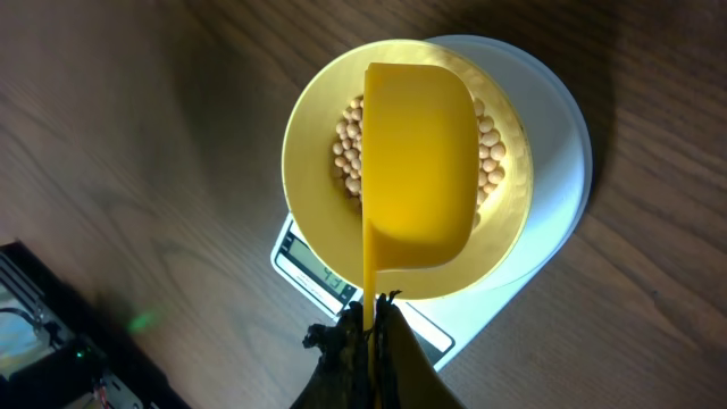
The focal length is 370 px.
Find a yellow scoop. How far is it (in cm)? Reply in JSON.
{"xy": [420, 159], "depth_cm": 9.6}
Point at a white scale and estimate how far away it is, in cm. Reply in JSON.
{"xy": [448, 318], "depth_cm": 23.8}
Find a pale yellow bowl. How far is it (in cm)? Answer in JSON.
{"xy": [326, 217], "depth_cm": 20.4}
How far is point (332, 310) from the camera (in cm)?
28.4
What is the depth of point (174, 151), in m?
0.33
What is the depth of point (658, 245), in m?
0.20
